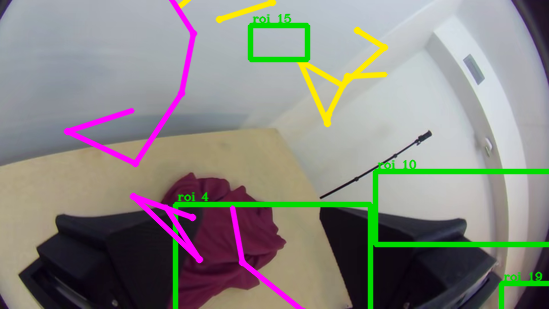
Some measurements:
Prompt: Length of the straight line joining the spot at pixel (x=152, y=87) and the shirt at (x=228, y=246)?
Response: about 36 centimeters

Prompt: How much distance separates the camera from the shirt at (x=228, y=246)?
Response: about 29 centimeters

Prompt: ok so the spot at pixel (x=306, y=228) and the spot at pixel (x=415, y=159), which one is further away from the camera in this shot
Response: the spot at pixel (x=415, y=159)

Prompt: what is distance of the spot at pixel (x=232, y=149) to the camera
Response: about 49 centimeters

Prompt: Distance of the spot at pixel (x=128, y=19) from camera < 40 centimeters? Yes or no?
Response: yes

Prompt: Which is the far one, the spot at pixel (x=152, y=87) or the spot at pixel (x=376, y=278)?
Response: the spot at pixel (x=152, y=87)

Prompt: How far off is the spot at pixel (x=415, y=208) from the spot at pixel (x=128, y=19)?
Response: about 214 centimeters

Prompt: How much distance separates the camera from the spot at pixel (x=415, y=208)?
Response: about 138 centimeters

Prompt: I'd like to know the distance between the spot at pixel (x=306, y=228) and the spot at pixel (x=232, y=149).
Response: about 30 centimeters

